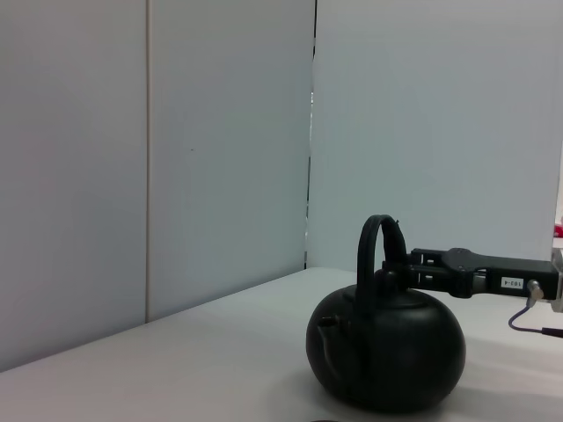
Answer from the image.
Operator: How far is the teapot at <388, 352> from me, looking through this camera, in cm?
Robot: 41.0
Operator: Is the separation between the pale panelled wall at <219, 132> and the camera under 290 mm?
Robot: no
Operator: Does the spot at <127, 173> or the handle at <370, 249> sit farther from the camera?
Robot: spot at <127, 173>
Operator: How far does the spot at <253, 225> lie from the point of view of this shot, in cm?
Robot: 82.8
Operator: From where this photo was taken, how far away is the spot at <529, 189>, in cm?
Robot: 78.9
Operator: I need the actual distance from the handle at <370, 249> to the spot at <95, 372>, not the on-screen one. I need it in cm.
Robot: 28.3
